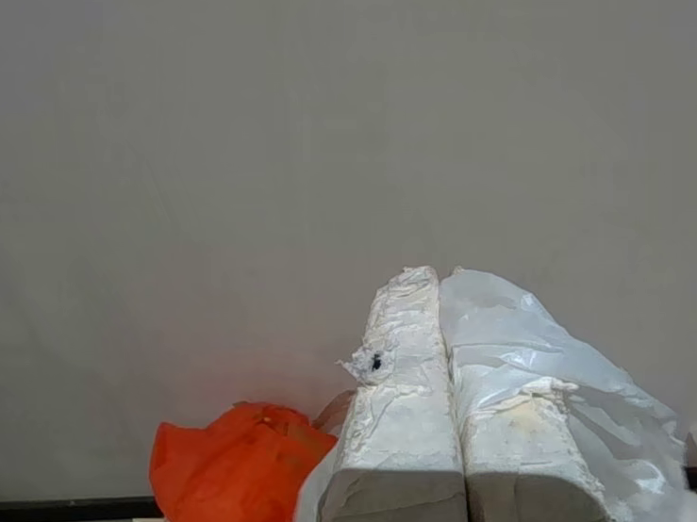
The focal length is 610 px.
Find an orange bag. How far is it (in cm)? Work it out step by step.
Pixel: (229, 469)
Edges: (154, 442), (296, 499)
Apparent span = sqrt((296 - 154)**2 + (499 - 442)**2) = 153 px
Actual span ~ 18.4 cm
Distance from the camera = focal length * actual span / apparent span = 610 * 18.4 / 153 = 73.4 cm
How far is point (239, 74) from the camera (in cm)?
55.7
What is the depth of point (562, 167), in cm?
62.6
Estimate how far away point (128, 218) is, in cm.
64.8
